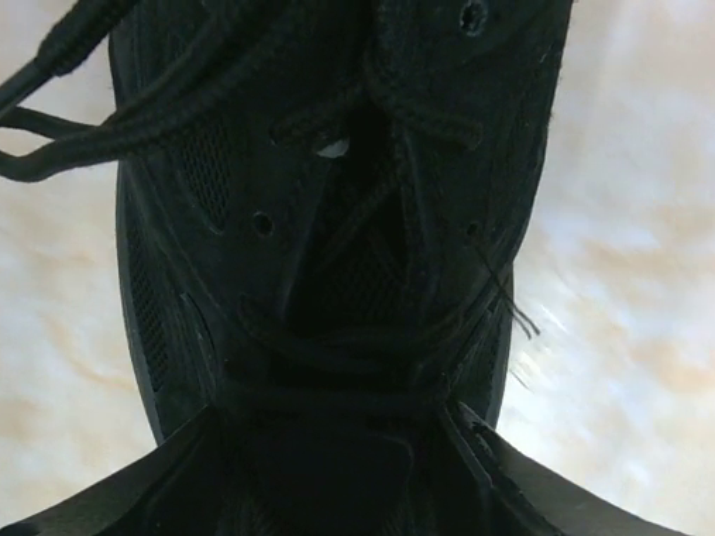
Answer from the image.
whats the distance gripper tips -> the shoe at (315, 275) About 0.048 m straight-line.
